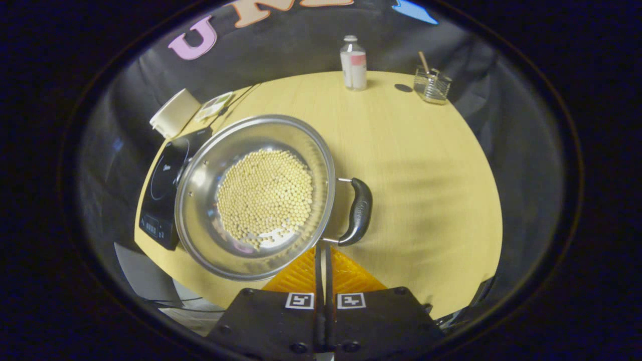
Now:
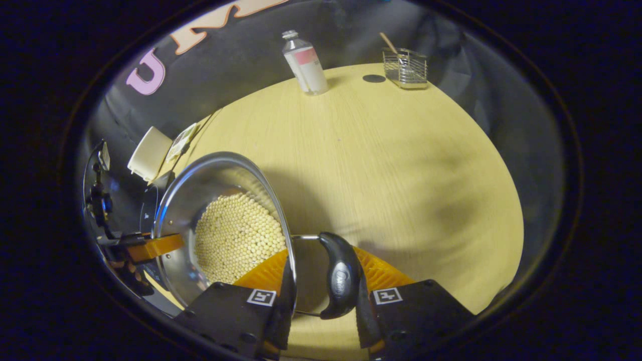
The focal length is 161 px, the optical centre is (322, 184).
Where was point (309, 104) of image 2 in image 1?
[349, 96]
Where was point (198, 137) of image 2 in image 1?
[236, 104]
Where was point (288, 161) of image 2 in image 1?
[332, 135]
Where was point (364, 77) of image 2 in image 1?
[395, 85]
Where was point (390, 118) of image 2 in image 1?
[411, 121]
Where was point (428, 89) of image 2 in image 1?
[445, 106]
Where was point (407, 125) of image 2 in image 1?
[422, 128]
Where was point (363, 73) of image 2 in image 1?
[395, 81]
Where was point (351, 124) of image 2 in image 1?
[382, 119]
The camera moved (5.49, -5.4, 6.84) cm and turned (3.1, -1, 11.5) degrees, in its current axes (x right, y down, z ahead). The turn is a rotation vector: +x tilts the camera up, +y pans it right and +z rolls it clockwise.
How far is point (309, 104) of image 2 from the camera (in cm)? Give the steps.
In image 1: (349, 96)
Lens distortion: too large to triangulate
Estimated depth ≈ 29.5 cm
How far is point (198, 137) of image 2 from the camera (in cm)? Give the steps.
In image 1: (236, 104)
Lens distortion: too large to triangulate
Estimated depth ≈ 39.3 cm
